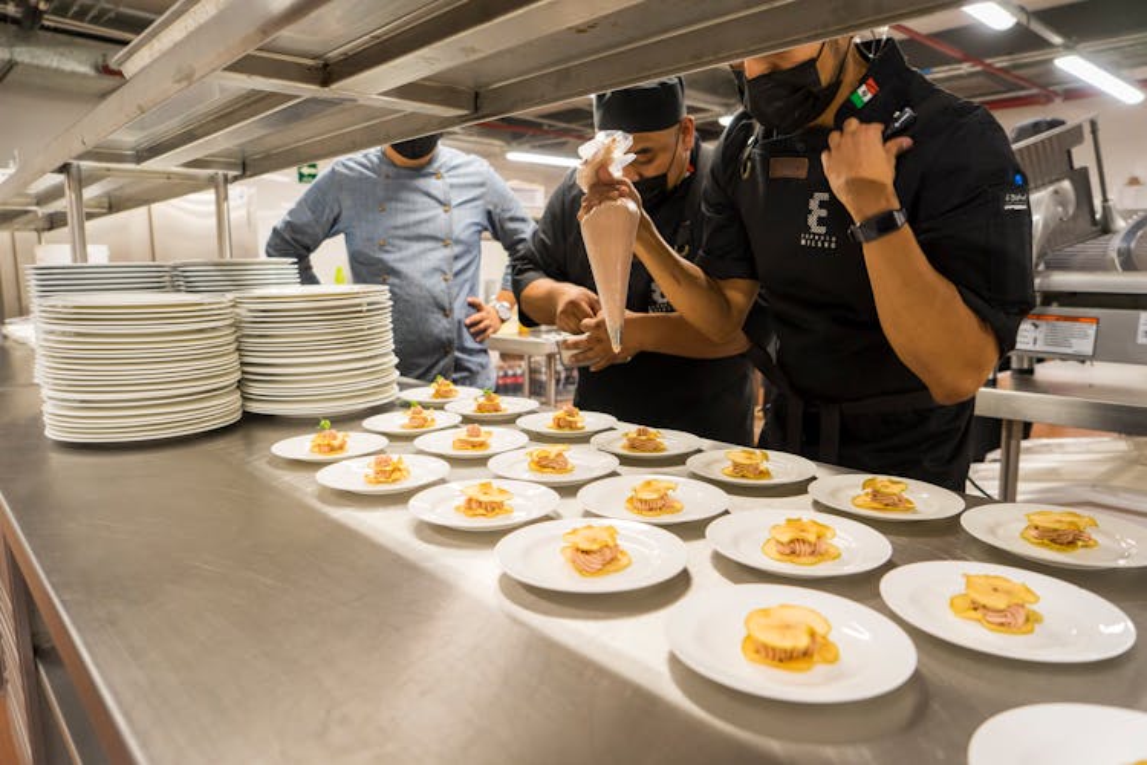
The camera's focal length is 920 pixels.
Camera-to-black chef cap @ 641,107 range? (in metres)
2.20

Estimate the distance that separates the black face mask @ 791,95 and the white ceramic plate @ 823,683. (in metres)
1.09

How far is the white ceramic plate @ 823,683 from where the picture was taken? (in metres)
0.93

